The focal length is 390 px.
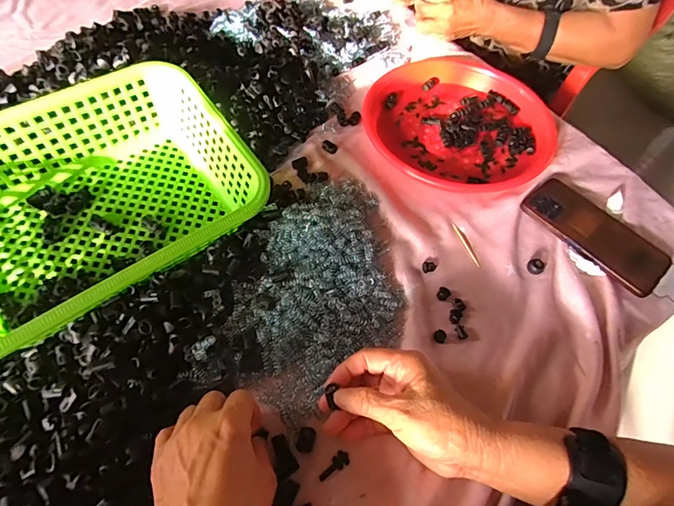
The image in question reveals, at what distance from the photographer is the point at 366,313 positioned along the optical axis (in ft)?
1.312

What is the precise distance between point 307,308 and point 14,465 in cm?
25.3

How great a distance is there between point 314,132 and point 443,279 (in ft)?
0.878

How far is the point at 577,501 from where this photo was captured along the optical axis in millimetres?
271

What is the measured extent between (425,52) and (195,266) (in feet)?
1.702

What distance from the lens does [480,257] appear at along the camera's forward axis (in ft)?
1.491

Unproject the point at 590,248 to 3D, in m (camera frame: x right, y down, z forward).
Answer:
(0.287, -0.005, 0.447)

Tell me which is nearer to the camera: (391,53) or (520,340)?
(520,340)

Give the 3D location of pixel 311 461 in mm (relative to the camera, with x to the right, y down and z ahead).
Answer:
(-22, 179, 339)

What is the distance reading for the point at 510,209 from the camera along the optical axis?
481mm

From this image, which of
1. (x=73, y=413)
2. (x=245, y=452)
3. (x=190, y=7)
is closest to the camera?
(x=245, y=452)

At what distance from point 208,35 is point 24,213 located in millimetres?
371

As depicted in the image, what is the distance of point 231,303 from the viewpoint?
392 millimetres

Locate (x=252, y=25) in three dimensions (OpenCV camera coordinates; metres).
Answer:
(-0.134, -0.359, 0.622)

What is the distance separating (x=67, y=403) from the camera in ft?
1.049

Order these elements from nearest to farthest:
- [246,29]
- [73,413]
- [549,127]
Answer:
1. [73,413]
2. [549,127]
3. [246,29]

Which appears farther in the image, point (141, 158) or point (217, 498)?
point (141, 158)

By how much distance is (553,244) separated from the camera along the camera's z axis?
1.520 ft

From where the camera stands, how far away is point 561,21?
615 mm

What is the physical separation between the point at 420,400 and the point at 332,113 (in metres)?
0.413

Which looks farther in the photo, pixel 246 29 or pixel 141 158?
pixel 246 29

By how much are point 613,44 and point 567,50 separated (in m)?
0.063

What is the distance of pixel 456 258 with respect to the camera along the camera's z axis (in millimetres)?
451
